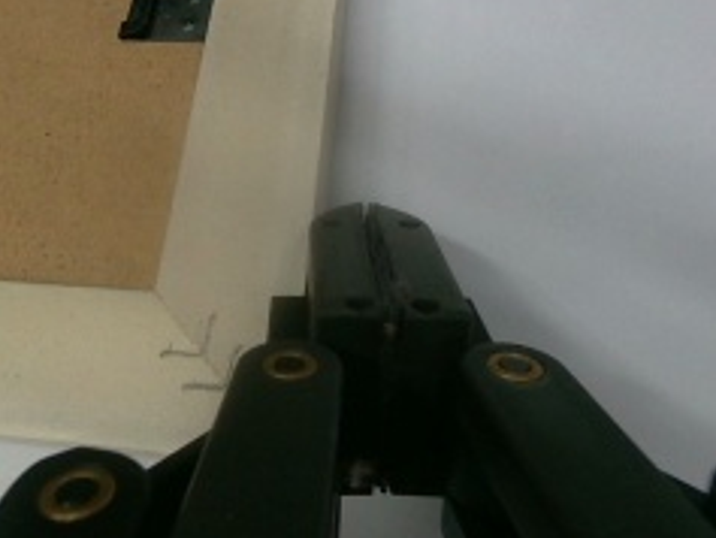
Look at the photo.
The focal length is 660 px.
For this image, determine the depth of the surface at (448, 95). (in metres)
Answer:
0.131 m
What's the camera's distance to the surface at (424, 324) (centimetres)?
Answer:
7.6 cm
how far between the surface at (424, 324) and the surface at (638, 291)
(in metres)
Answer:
0.055 m
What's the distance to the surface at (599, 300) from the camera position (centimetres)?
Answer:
11.5 cm
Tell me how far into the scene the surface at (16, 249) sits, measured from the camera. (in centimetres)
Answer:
12.8 cm
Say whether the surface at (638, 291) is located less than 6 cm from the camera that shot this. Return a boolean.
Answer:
false
